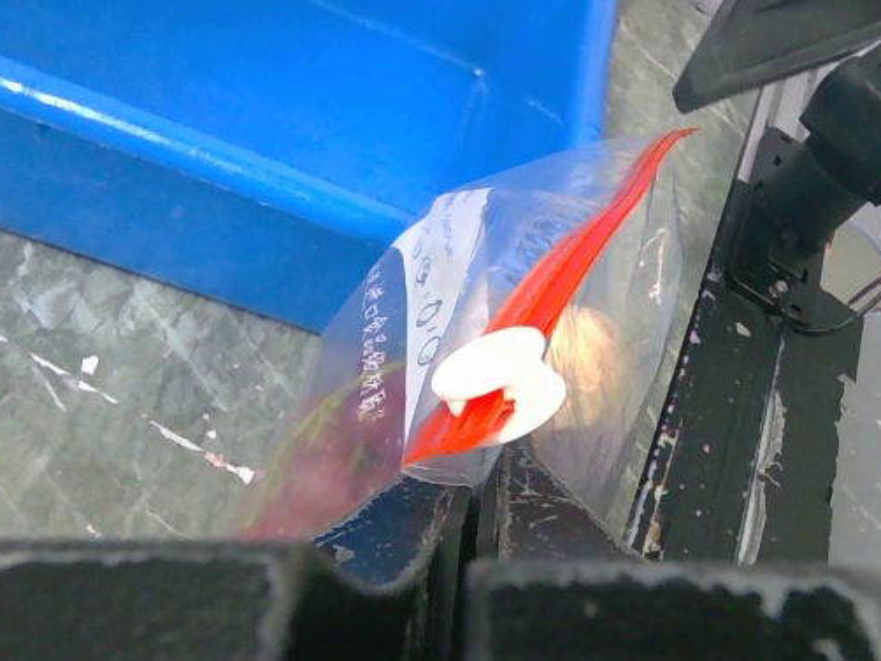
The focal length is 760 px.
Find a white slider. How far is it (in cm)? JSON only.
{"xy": [495, 363], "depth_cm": 9.7}
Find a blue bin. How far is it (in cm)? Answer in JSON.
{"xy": [186, 85], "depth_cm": 42.5}
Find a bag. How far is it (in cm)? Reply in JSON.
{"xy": [573, 251], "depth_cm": 13.3}
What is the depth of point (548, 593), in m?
0.033
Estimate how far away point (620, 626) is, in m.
0.032
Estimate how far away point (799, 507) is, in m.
0.430
